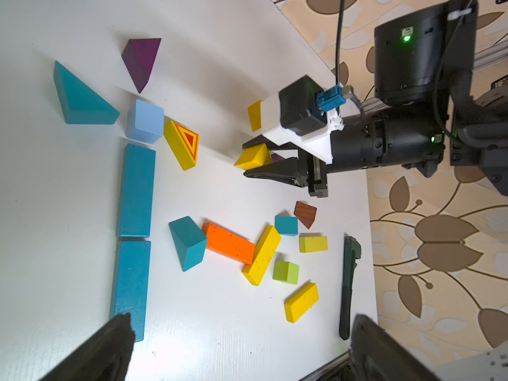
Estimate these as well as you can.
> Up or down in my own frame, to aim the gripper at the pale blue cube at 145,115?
up
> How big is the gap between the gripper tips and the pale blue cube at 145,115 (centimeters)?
roughly 21.3 centimeters
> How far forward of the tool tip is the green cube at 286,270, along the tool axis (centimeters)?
roughly 21.3 centimeters
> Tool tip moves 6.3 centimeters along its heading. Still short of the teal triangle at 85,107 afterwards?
yes
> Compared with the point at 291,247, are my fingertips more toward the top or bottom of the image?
bottom
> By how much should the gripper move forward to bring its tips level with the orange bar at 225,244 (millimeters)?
roughly 180 millimeters
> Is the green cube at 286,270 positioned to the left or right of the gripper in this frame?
right
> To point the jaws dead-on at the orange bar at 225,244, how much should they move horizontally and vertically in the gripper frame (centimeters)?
left by 2.1 centimeters and down by 9.7 centimeters
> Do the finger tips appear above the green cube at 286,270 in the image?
no
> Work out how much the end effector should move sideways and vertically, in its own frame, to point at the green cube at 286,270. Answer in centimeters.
right by 7.2 centimeters and down by 17.2 centimeters
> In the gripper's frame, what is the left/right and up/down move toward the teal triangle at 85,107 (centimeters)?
left by 13.7 centimeters and up by 6.7 centimeters
